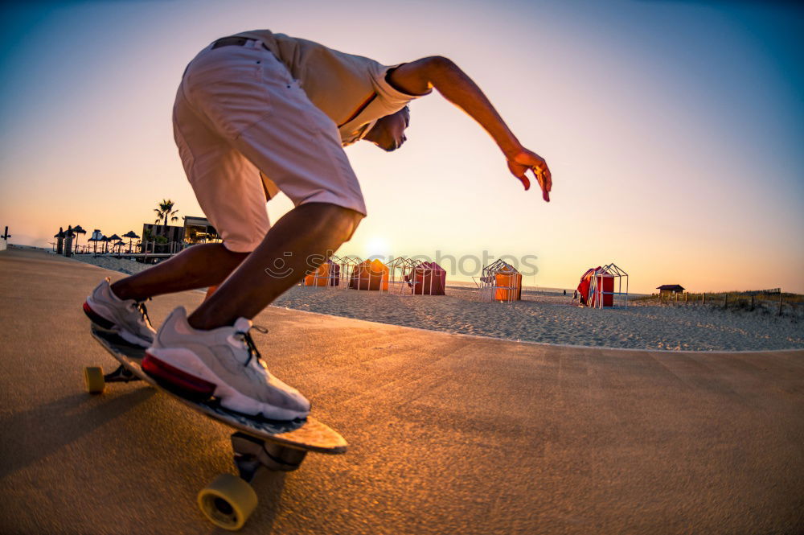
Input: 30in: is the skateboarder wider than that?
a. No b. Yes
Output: a
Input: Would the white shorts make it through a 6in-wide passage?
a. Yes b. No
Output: b
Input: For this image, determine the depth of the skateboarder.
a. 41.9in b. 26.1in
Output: a
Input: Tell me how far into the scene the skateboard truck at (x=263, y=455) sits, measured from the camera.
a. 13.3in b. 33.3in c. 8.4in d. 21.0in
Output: b
